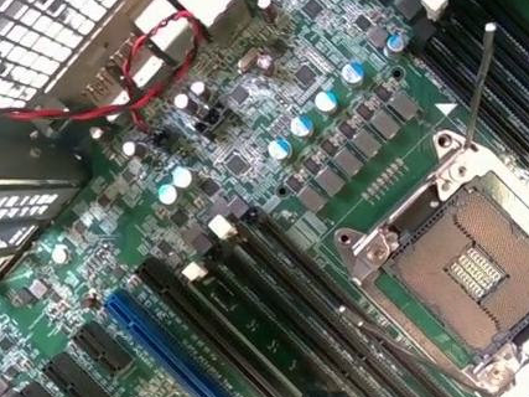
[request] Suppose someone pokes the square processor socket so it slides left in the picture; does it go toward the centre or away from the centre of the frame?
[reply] toward the centre
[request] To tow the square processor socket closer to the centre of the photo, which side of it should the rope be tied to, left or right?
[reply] left
